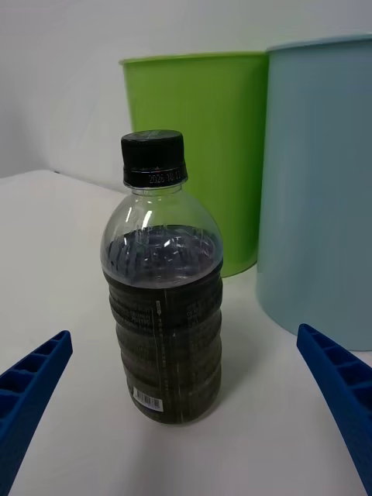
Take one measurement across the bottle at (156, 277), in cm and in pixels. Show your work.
Actual size: about 6.2 cm
Edges: (105, 277), (221, 277)
Size in pixels = 221 - 105 = 116 px
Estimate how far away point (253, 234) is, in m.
0.34
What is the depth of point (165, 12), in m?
0.39
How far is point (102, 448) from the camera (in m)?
0.20
